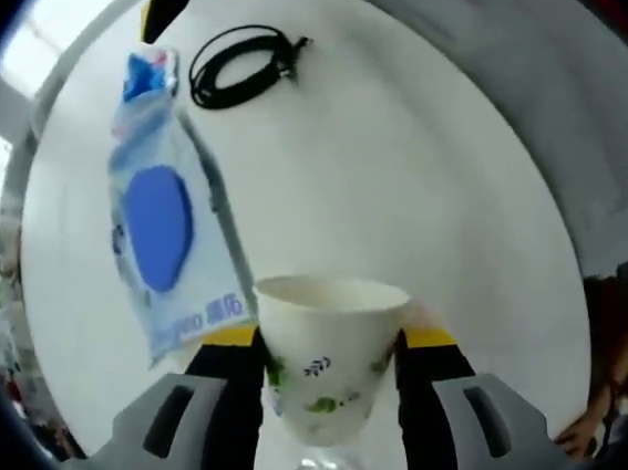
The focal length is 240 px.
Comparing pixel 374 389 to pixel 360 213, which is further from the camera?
pixel 360 213

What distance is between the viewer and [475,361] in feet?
0.390

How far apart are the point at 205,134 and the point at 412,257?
0.630 ft

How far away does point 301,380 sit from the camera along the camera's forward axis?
0.079 metres

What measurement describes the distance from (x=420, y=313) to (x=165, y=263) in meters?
0.183

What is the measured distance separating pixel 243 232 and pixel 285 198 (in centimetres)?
3.7

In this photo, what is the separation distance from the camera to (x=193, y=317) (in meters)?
0.141

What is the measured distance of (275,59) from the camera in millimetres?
162

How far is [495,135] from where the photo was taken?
14.0cm

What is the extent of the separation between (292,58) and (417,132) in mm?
131

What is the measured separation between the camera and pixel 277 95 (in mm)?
173

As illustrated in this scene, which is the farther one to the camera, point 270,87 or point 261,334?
point 270,87

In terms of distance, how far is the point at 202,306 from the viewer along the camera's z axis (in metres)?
0.144

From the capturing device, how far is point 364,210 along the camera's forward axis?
147 millimetres

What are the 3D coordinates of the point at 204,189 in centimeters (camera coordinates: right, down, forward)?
(-8.0, -3.2, 15.6)

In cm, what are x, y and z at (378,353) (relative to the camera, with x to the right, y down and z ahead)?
(2.4, 4.6, 8.0)

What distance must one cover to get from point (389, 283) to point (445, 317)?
4.6 cm

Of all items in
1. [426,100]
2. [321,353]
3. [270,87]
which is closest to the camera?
[321,353]

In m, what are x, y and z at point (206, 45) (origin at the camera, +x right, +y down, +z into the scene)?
(-0.121, -0.201, 0.172)

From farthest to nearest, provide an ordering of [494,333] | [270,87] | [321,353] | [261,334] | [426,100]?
[270,87]
[426,100]
[494,333]
[261,334]
[321,353]

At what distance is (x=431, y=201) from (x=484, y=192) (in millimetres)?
46

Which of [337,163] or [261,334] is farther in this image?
[337,163]

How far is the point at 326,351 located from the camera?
75mm
